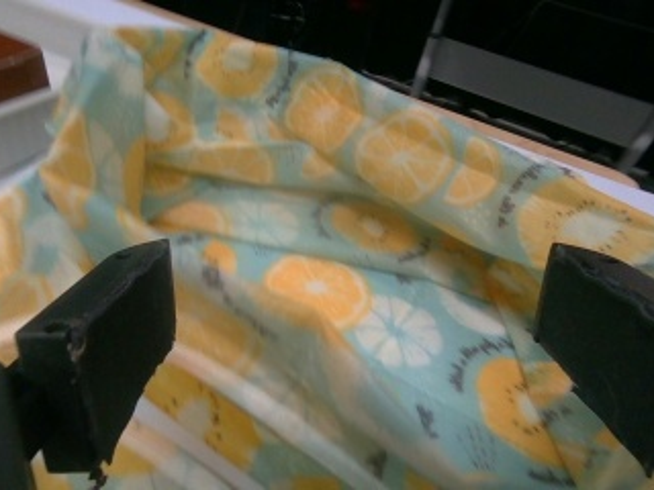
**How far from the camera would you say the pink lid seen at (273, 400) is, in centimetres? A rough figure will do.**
I don't see any pink lid in this image.

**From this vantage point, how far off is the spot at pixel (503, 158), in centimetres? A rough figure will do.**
20 cm

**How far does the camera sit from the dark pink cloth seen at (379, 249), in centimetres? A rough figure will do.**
I don't see any dark pink cloth in this image.

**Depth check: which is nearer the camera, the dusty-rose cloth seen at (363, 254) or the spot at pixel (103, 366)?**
This image doesn't seem to have a dusty-rose cloth in it.

